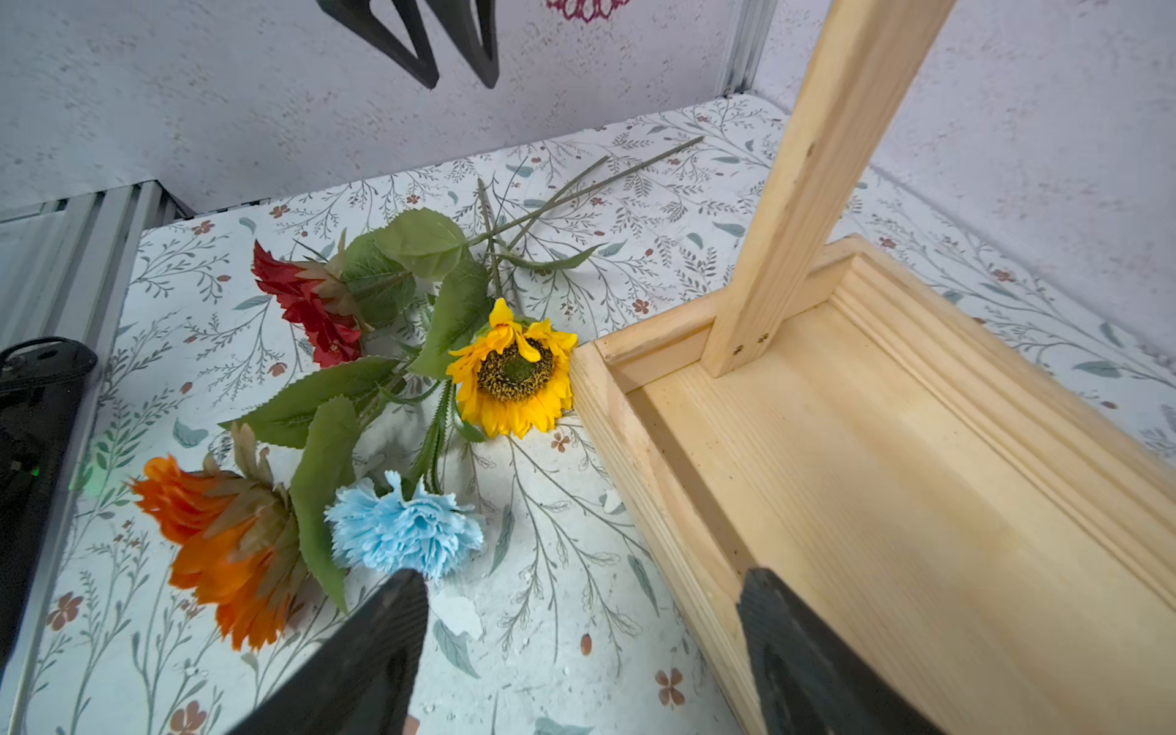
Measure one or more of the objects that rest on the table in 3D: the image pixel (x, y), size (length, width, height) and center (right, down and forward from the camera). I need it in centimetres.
1. orange artificial flower: [237, 535]; [6.8, 3.9, 8.1]; [-14.9, 7.4, 18.8] cm

